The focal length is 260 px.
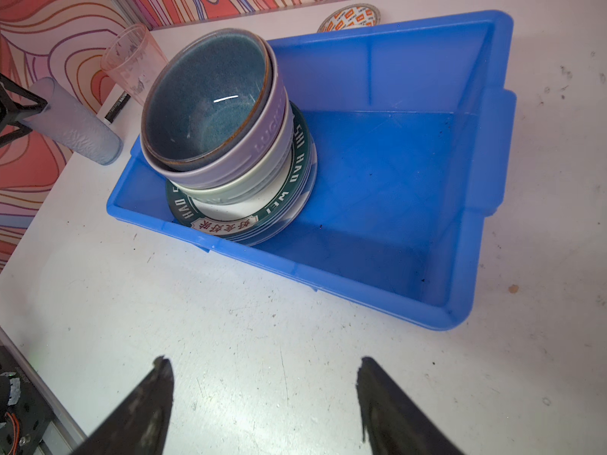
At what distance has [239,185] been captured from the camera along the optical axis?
0.775 ft

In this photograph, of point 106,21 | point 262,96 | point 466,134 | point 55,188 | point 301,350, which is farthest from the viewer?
point 106,21

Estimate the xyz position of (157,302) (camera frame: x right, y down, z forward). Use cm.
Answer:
(-20.2, 9.7, 32.5)

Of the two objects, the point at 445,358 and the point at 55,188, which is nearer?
the point at 445,358

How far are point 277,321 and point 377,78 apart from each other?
0.903 feet

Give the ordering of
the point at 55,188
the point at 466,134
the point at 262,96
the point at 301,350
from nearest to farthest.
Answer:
1. the point at 262,96
2. the point at 466,134
3. the point at 301,350
4. the point at 55,188

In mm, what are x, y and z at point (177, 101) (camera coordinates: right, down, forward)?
(-141, -131, 265)

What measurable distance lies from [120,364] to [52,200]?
413 mm

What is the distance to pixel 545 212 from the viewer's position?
262 millimetres

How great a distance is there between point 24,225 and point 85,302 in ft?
1.197

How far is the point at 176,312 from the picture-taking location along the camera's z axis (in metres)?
0.313

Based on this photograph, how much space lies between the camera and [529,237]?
258mm

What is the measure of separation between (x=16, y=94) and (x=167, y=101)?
0.267 m

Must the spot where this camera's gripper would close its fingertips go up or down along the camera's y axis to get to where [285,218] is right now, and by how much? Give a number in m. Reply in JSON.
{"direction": "up", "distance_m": 0.059}

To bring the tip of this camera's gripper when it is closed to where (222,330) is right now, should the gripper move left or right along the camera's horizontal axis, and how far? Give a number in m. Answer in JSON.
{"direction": "left", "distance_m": 0.082}

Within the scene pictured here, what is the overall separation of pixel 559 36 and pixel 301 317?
397mm

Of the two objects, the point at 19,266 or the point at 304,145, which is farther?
the point at 19,266

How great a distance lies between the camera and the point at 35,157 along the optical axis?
0.503 meters

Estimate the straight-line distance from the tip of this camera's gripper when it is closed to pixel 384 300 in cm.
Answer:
10.3

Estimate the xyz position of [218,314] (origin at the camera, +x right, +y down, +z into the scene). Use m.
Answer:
(-0.105, 0.100, 0.299)

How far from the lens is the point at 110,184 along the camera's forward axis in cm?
43.9

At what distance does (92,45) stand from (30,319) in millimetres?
608

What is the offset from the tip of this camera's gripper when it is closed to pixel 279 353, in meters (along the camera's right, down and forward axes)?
(-0.012, 0.075, 0.175)

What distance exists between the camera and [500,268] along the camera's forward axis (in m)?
0.253

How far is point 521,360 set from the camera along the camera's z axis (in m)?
0.229

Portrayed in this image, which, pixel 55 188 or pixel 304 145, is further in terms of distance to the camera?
pixel 55 188

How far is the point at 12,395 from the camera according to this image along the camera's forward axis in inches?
12.02
